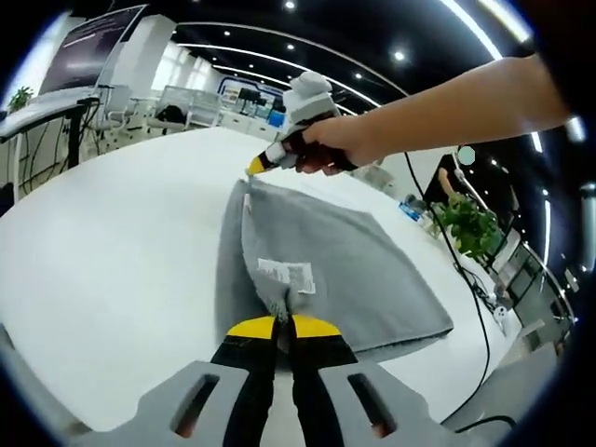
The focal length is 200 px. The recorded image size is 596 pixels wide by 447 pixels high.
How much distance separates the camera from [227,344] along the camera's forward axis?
2.94 inches

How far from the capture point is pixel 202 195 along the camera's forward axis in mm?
272

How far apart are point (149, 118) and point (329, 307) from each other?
116.38 inches

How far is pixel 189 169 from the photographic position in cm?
33.1

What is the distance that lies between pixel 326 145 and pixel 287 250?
0.500 feet

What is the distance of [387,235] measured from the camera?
0.47m

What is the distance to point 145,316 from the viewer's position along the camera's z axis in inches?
3.99

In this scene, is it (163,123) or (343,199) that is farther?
(163,123)

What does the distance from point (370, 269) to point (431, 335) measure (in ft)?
0.49

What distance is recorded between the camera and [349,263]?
0.898ft

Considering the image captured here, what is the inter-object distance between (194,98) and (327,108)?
2.93 metres

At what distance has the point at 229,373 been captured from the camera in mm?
54

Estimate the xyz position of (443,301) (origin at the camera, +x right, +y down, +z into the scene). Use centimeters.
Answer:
(31.7, 15.6, 30.3)

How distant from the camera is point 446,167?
137.2cm

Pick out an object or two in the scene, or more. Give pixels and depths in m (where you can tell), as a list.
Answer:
- white label (287, 274)
- grey towel (344, 261): 0.274 m
- green plant (470, 228)
- white table (112, 243)
- black cable (466, 278)

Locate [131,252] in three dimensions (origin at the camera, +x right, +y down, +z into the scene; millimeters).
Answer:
(-148, 24, 135)

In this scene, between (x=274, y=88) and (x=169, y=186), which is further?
(x=274, y=88)

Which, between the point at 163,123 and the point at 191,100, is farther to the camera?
the point at 191,100
